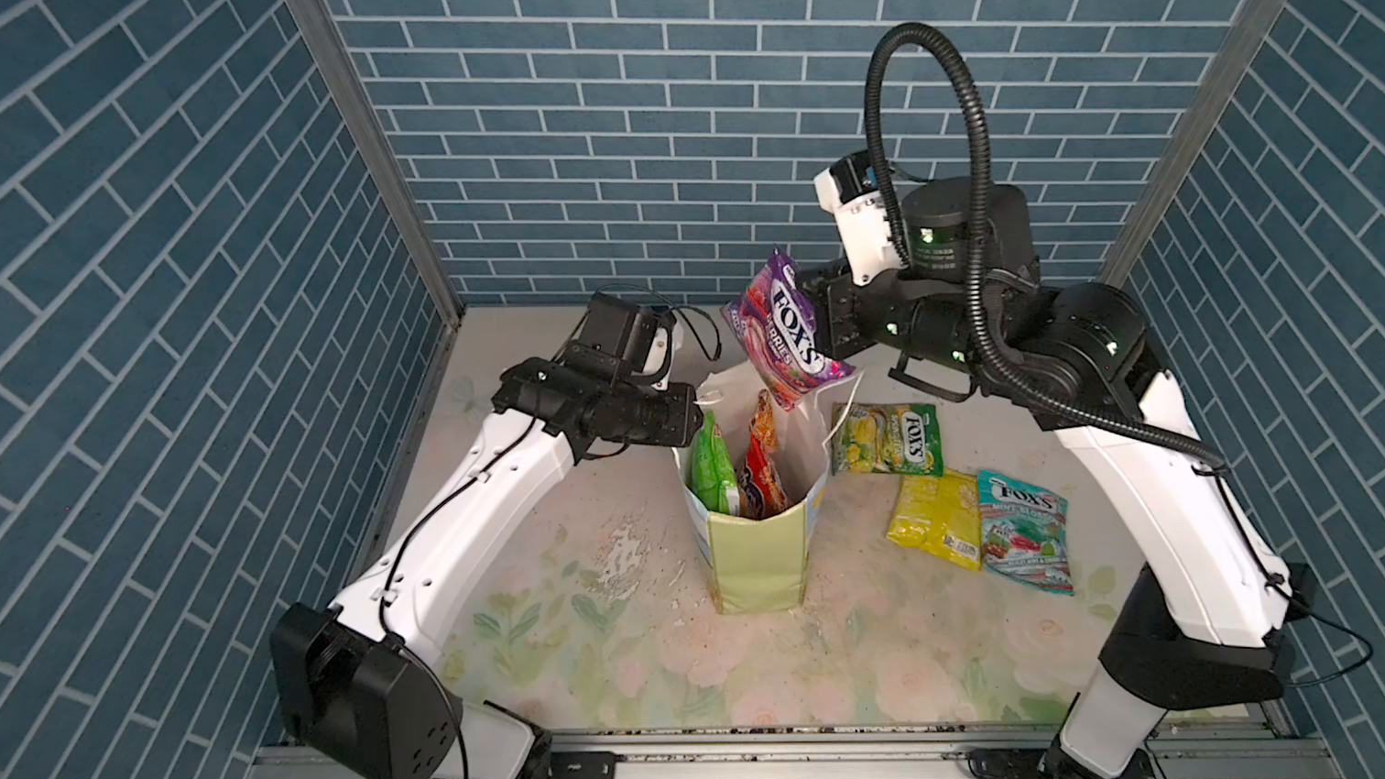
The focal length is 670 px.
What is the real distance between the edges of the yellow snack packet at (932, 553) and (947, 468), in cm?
12.9
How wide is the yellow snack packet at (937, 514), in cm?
12.6
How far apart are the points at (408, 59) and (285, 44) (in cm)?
13.9
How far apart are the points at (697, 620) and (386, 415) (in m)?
0.593
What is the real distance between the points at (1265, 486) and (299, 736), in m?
1.055
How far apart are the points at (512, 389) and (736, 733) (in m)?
0.544
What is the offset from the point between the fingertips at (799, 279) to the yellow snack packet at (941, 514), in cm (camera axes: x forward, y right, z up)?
34.2, 22.4, -28.4
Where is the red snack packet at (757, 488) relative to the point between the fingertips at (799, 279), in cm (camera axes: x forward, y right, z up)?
25.3, -3.3, -23.1
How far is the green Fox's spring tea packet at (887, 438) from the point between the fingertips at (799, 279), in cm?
47.7
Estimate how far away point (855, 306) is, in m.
0.508
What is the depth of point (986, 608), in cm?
89.4
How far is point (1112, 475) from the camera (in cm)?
41.6
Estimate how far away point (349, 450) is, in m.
0.957
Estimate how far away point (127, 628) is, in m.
0.614
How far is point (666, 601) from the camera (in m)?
0.894
